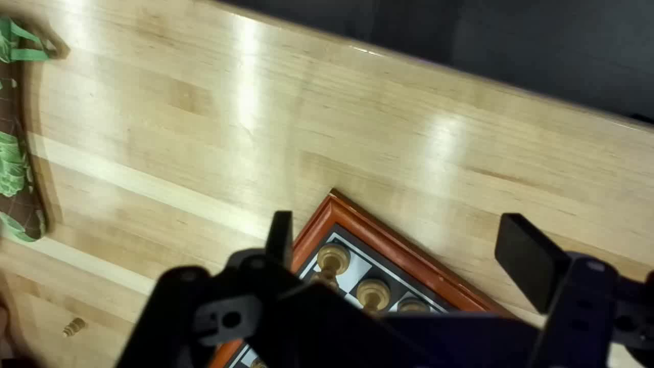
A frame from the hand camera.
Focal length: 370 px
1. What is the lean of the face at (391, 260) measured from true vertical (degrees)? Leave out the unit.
79
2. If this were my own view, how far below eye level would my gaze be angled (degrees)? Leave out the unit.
65
